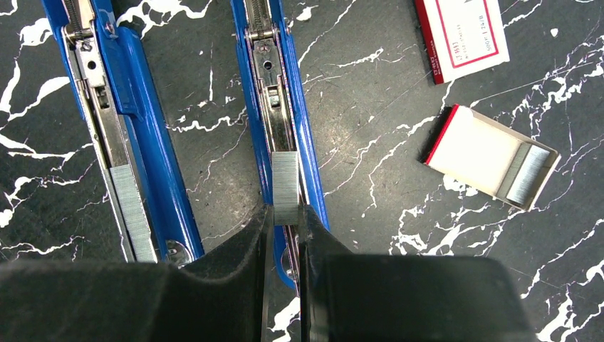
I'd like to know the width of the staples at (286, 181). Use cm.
1.3 cm, roughly.
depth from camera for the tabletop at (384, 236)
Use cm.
Estimated at 19.5 cm.
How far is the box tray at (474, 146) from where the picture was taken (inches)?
Somewhere near 7.3 in.
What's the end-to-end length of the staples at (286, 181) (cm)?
3.6 cm, roughly.
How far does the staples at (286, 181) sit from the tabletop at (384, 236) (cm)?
Somewhere around 8.4 cm.
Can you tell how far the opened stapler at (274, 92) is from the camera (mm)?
Roughly 153 mm.
